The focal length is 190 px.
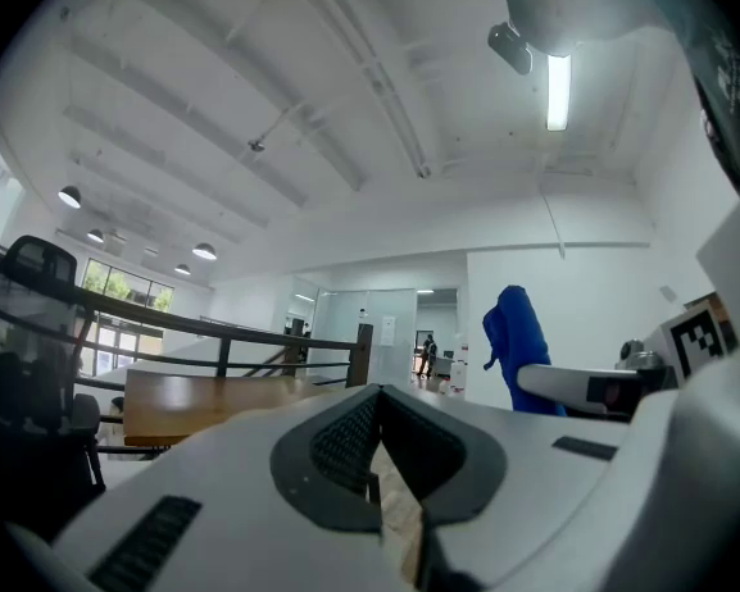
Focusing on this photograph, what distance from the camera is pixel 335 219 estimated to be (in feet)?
10.318

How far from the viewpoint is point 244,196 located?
339.0 cm

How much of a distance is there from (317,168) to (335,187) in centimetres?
50.2

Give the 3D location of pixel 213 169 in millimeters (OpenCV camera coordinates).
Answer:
(-2903, -2316, 2609)

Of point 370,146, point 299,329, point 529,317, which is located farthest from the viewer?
point 299,329

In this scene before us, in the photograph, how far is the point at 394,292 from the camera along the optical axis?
14.473 ft

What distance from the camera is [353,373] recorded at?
214.6cm

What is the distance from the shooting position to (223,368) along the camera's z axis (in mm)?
957

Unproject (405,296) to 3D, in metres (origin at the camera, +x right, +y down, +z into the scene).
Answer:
(0.800, 0.016, 4.264)

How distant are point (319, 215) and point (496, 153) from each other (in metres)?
2.996

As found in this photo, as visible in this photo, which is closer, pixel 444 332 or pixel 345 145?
pixel 345 145

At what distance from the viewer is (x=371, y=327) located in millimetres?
2447

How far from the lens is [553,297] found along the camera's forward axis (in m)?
1.435

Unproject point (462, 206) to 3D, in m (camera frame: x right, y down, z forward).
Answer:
(1.120, -1.082, 2.087)

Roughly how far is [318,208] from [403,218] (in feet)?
6.206

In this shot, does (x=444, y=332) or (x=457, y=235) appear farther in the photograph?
(x=444, y=332)

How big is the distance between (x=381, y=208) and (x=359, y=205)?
1.456 ft

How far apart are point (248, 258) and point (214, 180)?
2076mm

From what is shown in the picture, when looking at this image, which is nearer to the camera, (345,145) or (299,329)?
(345,145)

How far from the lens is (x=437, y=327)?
262.44 inches

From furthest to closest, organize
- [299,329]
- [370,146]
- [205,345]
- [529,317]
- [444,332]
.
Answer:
[444,332] > [299,329] > [370,146] > [205,345] > [529,317]

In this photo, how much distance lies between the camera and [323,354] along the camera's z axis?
14.910 ft

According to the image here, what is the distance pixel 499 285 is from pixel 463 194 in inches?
49.02
